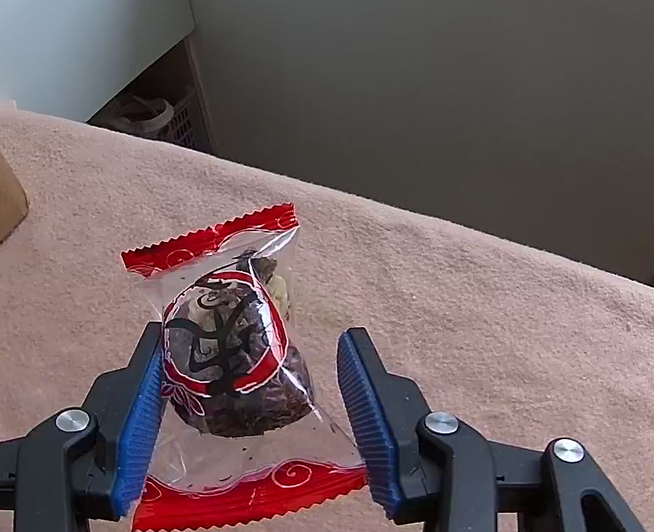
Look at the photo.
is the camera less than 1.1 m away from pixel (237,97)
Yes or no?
yes
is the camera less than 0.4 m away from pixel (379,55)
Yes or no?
no
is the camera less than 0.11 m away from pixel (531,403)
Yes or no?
no
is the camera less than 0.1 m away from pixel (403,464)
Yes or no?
yes
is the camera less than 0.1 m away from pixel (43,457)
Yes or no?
yes
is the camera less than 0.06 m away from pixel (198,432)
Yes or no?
no
